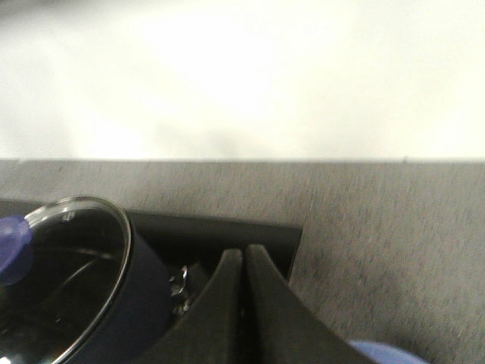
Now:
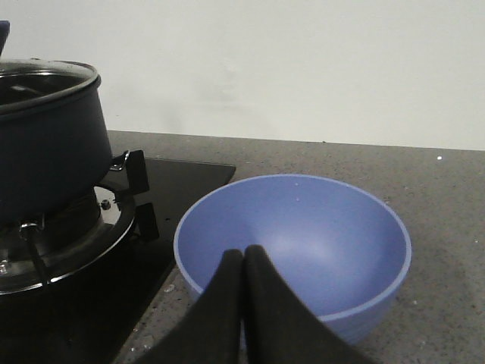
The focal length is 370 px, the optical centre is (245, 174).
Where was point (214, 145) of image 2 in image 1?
[274, 181]
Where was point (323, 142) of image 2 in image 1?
[404, 161]
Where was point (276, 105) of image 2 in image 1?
[338, 130]
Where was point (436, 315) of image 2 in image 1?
out of view
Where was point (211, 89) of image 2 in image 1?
[259, 121]
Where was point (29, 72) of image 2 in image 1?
[65, 232]
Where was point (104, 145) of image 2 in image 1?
[158, 296]
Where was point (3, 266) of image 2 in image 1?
out of view
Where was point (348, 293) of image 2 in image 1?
out of view
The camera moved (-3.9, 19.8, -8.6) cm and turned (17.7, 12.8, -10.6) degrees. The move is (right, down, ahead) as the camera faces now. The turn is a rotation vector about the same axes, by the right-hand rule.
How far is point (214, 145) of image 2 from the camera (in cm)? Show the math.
Match in image 1: (274, 181)
Lens distortion: small
Corrected for the turn = (274, 181) rotated by (-17.7, -12.8, 10.6) degrees = (177, 298)
Disparity in y = 298 - 145 = 153 px
Pixels from centre = 298 - 174 = 124 px
Depth = (focal length · move down - pixels from centre · move ahead) / disparity = (370 · 19.8 - 124 · (-8.6)) / 153 = (7326 - (-1066.4)) / 153 = 8392.4 / 153 = 54.9 cm
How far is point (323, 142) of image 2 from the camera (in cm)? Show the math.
Match in image 1: (404, 161)
Lens distortion: small
Corrected for the turn = (404, 161) rotated by (-17.7, -12.8, 10.6) degrees = (307, 297)
Disparity in y = 297 - 142 = 155 px
Pixels from centre = 297 - 174 = 123 px
Depth = (focal length · move down - pixels from centre · move ahead) / disparity = (370 · 19.8 - 123 · (-8.6)) / 155 = (7326 - (-1057.8)) / 155 = 8383.8 / 155 = 54.1 cm
